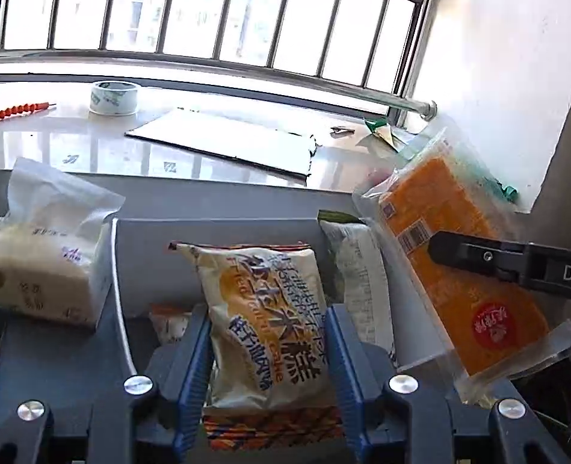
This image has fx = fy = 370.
Query: Next: pixel column 90, row 141 or pixel column 406, row 284, which is closer to the camera?
Result: pixel column 406, row 284
Query: Say the depth of pixel column 158, row 0.
Result: 0.647m
Query: I'm trying to tell which is farther from the camera, pixel column 41, row 83 or pixel column 302, row 192.
Result: pixel column 41, row 83
Query: I'm checking: pixel column 376, row 41 further than 1.5m from the camera? (Y/N)
Result: N
